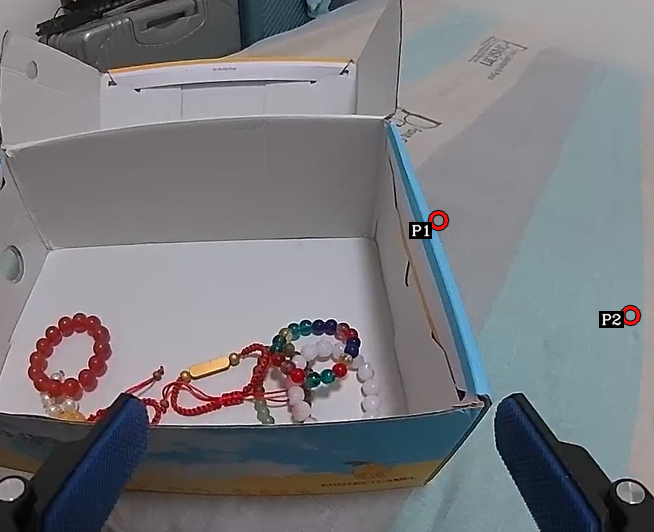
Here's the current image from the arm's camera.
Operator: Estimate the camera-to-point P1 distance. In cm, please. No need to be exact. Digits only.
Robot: 42
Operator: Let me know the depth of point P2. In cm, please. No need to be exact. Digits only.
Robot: 33
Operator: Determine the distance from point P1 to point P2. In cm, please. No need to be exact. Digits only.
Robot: 22
